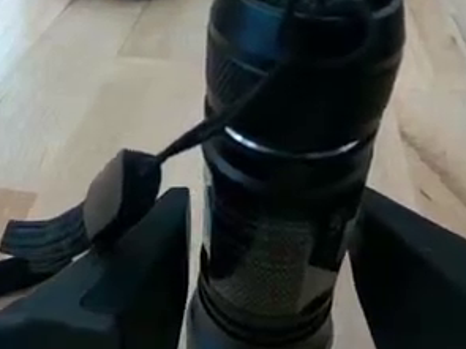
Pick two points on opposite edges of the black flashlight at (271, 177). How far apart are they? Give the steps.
Real size: about 2.5 cm
Edge pixels: (205, 172), (363, 184)
Size in the image = sqrt((363 - 205)^2 + (184 - 172)^2) = 158 px
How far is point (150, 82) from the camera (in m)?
0.249
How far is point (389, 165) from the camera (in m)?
0.207
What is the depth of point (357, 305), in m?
0.156
